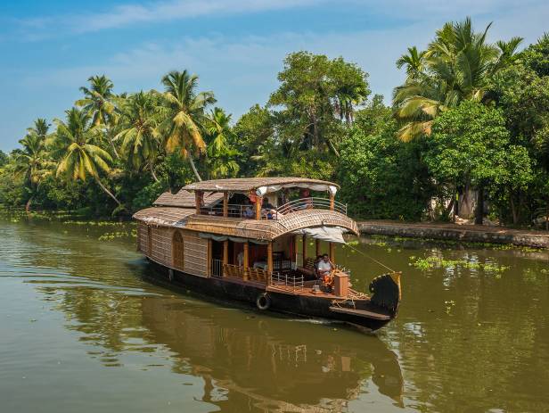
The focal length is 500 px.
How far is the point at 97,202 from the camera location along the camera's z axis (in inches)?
1660

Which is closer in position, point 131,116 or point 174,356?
point 174,356

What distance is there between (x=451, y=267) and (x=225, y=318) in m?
9.61

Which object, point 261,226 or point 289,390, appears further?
point 261,226

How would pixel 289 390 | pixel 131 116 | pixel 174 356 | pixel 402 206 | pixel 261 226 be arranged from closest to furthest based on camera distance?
pixel 289 390 < pixel 174 356 < pixel 261 226 < pixel 402 206 < pixel 131 116

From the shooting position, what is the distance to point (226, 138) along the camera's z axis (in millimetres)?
38250

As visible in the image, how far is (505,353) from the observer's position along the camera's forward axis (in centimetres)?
950

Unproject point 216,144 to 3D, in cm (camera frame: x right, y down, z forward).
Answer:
(-410, -438, 3544)

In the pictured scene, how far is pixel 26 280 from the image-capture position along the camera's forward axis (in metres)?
16.0

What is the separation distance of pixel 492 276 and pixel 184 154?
2223 cm

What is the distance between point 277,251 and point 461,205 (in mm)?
19614

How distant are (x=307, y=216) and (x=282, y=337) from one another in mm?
2837

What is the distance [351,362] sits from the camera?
919 centimetres

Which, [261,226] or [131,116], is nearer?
[261,226]

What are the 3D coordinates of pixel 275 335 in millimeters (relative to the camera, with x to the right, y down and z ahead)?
(28, 2718, 10617)

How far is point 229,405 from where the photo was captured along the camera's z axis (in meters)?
7.48

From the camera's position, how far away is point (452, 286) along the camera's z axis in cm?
1490

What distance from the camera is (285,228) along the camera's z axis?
11.3m

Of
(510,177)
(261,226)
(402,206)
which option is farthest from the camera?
(402,206)

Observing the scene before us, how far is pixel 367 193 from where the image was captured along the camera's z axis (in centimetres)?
3003

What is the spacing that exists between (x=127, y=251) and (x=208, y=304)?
10.7m

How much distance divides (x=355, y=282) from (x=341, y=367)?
22.3 ft

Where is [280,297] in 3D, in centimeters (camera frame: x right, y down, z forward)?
(13, 209, 1158)
